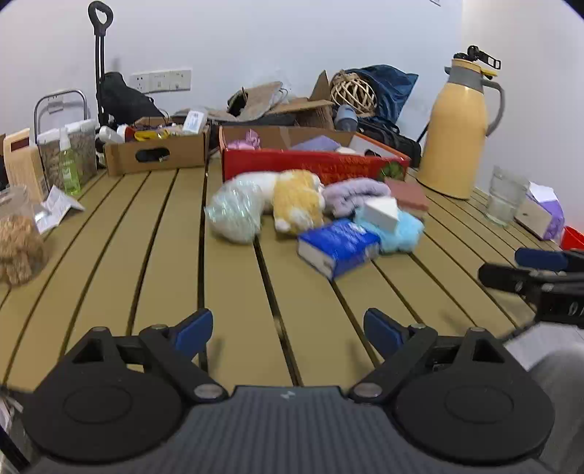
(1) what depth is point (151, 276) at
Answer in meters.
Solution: 0.232 m
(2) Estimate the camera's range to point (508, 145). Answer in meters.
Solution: 1.168 m
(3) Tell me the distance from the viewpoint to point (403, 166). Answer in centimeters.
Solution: 44.0 cm
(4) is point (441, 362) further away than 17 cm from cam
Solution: No
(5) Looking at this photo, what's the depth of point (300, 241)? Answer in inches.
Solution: 10.6 in
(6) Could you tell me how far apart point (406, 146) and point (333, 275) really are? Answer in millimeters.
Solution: 796 mm
